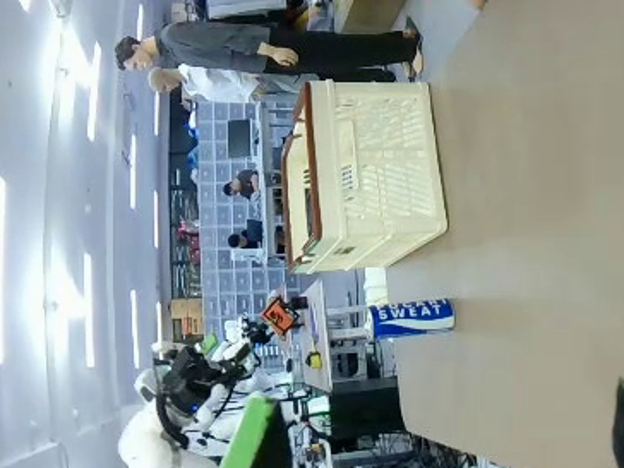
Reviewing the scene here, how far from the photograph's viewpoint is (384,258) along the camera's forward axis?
111.5 centimetres

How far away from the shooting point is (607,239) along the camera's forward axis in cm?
49.9

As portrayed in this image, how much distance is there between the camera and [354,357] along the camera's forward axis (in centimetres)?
316.4

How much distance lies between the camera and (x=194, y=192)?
4763mm

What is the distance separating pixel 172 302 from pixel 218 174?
1.039m

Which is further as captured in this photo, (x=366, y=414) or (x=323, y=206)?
(x=366, y=414)

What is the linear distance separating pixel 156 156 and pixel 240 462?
16.050 feet

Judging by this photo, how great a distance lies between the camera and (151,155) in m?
4.828

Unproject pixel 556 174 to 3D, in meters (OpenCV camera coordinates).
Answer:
(0.243, -0.060, 0.589)

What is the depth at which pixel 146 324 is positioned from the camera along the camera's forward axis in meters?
4.742

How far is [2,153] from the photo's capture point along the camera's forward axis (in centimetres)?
310.2

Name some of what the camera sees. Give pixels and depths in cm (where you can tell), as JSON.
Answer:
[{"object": "basket", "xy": [384, 175], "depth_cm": 87.6}, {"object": "can", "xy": [414, 316]}]

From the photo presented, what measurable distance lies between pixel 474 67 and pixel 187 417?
73.9 centimetres

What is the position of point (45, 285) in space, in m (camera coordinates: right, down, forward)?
(-1.608, 0.313, 3.533)

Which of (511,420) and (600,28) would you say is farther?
(511,420)

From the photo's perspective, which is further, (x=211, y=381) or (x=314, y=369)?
(x=314, y=369)

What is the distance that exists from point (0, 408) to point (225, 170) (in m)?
2.474

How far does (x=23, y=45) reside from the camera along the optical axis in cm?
330.4
